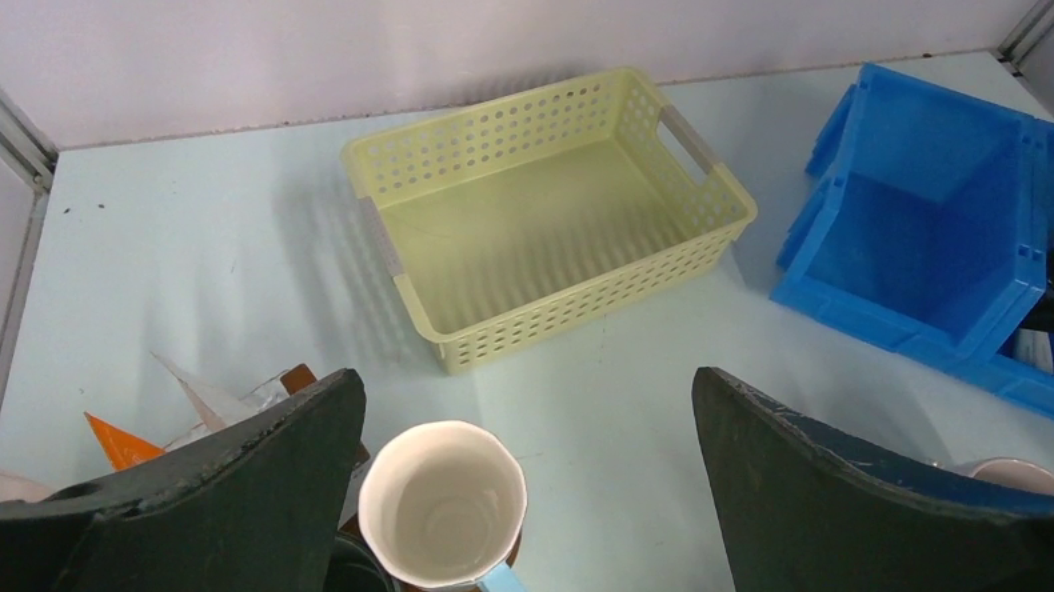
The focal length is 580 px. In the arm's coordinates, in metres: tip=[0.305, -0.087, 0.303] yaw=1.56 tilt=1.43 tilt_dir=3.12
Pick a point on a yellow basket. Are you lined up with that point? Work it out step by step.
Yellow basket: pixel (542, 215)
Going straight down, the gripper lands at: (513, 518)
Error right in the image: about 0.027 m
Error up in the image: about 0.312 m
Image right, in the arm's axes = (cos(yaw), sin(yaw)) = (cos(1.56), sin(1.56)) = (0.011, 1.000)
Image up, in the arm's axes = (-sin(yaw), cos(yaw)) = (-1.000, 0.011)
Move = error right * image right + error up * image up = 0.027 * (0.011, 1.000) + 0.312 * (-1.000, 0.011) = (-0.312, 0.030) m
Goal = tip + move = (0.305, -0.087) + (-0.312, 0.030) = (-0.007, -0.057) m
Length of the move = sqrt((-0.312)^2 + 0.030^2) = 0.313 m
Lined up (within 0.02 m)? 0.313 >= 0.02, so no
